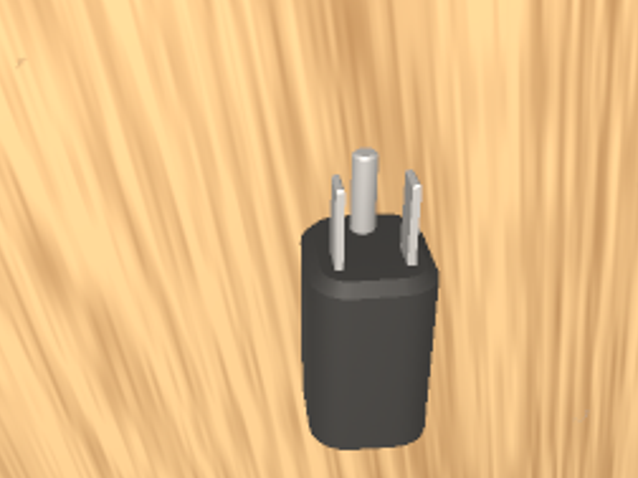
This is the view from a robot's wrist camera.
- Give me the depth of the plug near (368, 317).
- 15.4 centimetres
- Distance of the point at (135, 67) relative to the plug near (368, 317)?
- 6.0 centimetres
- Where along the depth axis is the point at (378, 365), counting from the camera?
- 15.9 centimetres
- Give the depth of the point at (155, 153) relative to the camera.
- 16.3 centimetres
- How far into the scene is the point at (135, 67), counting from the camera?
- 15.5 centimetres
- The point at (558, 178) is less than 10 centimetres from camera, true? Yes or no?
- no
